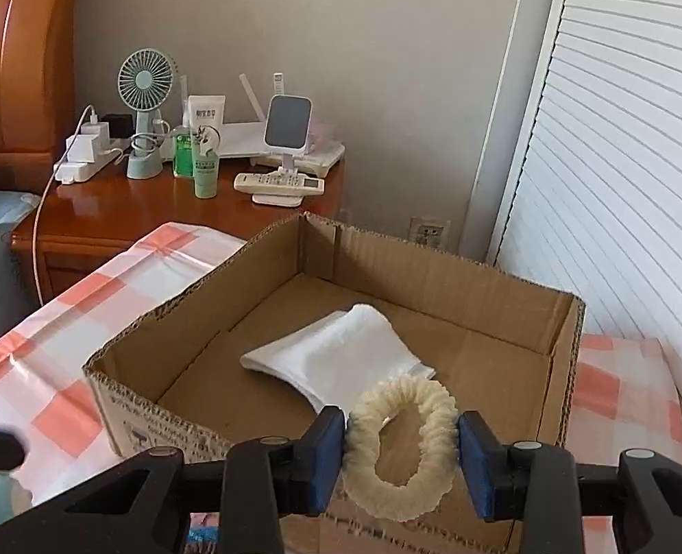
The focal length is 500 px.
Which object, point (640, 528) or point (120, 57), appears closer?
point (640, 528)

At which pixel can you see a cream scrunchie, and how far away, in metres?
(401,443), 0.311 metres

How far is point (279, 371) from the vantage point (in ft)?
1.07

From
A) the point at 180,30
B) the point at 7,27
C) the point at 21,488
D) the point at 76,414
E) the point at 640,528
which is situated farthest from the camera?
the point at 180,30

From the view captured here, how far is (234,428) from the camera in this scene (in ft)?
1.03

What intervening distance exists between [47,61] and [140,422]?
74.4 cm

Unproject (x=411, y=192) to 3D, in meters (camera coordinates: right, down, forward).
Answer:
(0.144, -0.177, 1.050)

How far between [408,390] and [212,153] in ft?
2.13

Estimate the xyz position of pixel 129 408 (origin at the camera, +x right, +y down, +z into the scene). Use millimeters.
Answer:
(-114, 68, 250)

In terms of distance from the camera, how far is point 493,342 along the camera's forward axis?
0.41 m

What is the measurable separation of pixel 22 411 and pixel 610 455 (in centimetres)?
43.9

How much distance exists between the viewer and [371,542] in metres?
0.21

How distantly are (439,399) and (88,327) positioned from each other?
36.4 centimetres

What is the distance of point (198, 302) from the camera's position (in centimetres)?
35.0

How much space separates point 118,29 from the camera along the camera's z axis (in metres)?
0.86

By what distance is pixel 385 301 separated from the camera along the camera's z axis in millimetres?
451

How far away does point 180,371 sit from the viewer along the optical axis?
0.35 m

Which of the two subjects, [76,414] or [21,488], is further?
[76,414]
